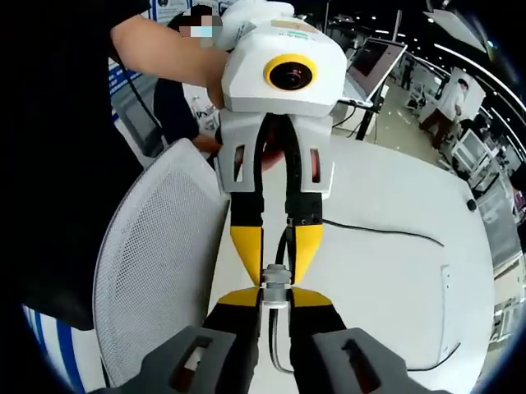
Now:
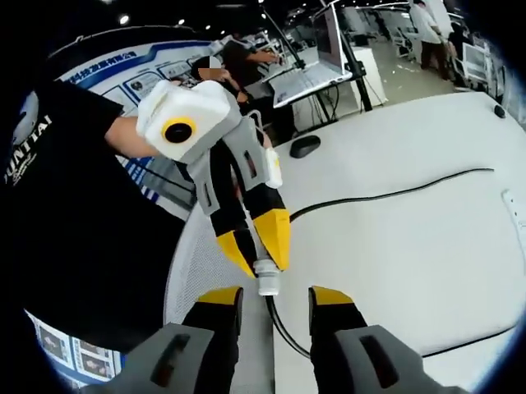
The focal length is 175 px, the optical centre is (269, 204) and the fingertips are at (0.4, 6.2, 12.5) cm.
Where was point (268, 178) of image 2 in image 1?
[326, 190]
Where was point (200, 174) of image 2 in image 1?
[239, 132]
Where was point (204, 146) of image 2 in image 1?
[273, 108]
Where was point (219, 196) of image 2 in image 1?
[255, 175]
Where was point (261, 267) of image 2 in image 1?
[279, 277]
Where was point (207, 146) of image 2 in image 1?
[272, 110]
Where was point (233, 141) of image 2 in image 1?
[306, 129]
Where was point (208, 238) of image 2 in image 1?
[164, 196]
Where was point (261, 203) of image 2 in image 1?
[311, 213]
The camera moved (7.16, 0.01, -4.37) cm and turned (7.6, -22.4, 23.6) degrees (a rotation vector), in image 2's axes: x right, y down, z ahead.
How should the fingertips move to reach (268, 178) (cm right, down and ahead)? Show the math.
Match in image 1: (326, 190)
Lens distortion: small
With the camera's turn undone = (326, 190) rotated by (-7.6, 22.4, -23.6) degrees = (406, 170)
Parallax in x = 406 − 268 = 138 px
Pixels from centre = 406 − 269 = 137 px
Depth = (focal length × move right − pixels from centre × move ahead) ÷ parallax = (175 × 7.16 − 137 × (-4.37)) ÷ 138 = (1253 − (-598.69)) ÷ 138 = 1851.69 ÷ 138 = 13.4 cm
Right of the camera = (x − centre x) × depth ÷ focal length = (268 − 269) × 13.4 ÷ 175 = -0.1 cm
Down from the camera = (y − centre y) × depth ÷ focal length = (178 − 204) × 13.4 ÷ 175 = -2.0 cm
From the fingertips = (right, down, depth) − fingertips = (-0.1, -2.0, 13.4) − (0.4, 6.2, 12.5) = (-0.5, -8.2, 0.9) cm
Would the fingertips close on that exact spot? no
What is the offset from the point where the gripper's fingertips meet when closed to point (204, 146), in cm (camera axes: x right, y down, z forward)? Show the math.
Match in image 1: (273, 108)
Lens distortion: significant, but it mostly cancels in the depth
With the camera's turn undone = (273, 108) rotated by (-7.6, 22.4, -23.6) degrees = (306, 125)
Parallax in x = 306 − 204 = 102 px
Pixels from centre = 306 − 269 = 37 px
Depth = (focal length × move right − pixels from centre × move ahead) ÷ parallax = (175 × 7.16 − 37 × (-4.37)) ÷ 102 = (1253 − (-161.69)) ÷ 102 = 1414.69 ÷ 102 = 13.9 cm
Right of the camera ≈ -5.6 cm
Down from the camera ≈ -5.0 cm
From the fingertips = (right, down, depth) − fingertips = (-5.6, -5.0, 13.9) − (0.4, 6.2, 12.5) = (-6.0, -11.2, 1.4) cm
Would the fingertips close on that exact spot? no
